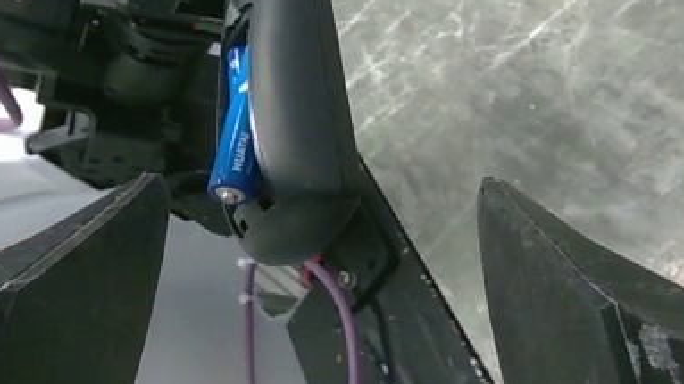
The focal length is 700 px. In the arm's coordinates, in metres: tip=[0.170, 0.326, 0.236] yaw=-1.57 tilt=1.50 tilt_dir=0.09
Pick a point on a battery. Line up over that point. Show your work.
Battery: pixel (236, 127)
Going straight down, the gripper lands at: (329, 195)
Offset right in the image ~ -0.019 m
Offset up in the image ~ 0.022 m
Image right, in the arm's axes = (cos(yaw), sin(yaw)) = (cos(-1.57), sin(-1.57)) = (0.001, -1.000)
Image up, in the arm's axes = (-sin(yaw), cos(yaw)) = (1.000, 0.001)
Move = offset right * image right + offset up * image up = -0.019 * (0.001, -1.000) + 0.022 * (1.000, 0.001) = (0.022, 0.019) m
New position = tip + move = (0.170, 0.326) + (0.022, 0.019) = (0.192, 0.345) m
Length of the move = sqrt(0.022**2 + 0.019**2) = 0.029 m
Lined up already (within 0.02 m)? 0.029 >= 0.02, so no
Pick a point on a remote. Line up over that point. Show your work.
Remote: pixel (288, 20)
Going straight down, the gripper lands at: (329, 195)
Offset right in the image ~ -0.004 m
Offset up in the image ~ 0.046 m
Image right, in the arm's axes = (cos(yaw), sin(yaw)) = (cos(-1.57), sin(-1.57)) = (0.001, -1.000)
Image up, in the arm's axes = (-sin(yaw), cos(yaw)) = (1.000, 0.001)
Move = offset right * image right + offset up * image up = -0.004 * (0.001, -1.000) + 0.046 * (1.000, 0.001) = (0.046, 0.004) m
New position = tip + move = (0.170, 0.326) + (0.046, 0.004) = (0.216, 0.330) m
Length of the move = sqrt(0.046**2 + 0.004**2) = 0.046 m
Lined up already (within 0.02 m)? 0.046 >= 0.02, so no
